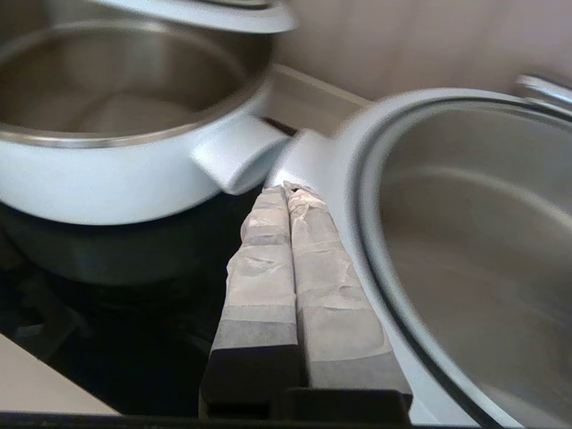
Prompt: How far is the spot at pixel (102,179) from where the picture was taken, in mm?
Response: roughly 273mm

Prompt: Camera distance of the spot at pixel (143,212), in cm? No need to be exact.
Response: roughly 32cm

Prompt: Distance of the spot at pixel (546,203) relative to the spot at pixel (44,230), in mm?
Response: roughly 429mm

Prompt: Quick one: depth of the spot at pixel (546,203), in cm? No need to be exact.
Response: roughly 34cm

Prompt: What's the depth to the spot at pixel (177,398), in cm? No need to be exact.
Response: roughly 25cm

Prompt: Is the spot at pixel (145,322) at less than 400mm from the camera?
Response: yes

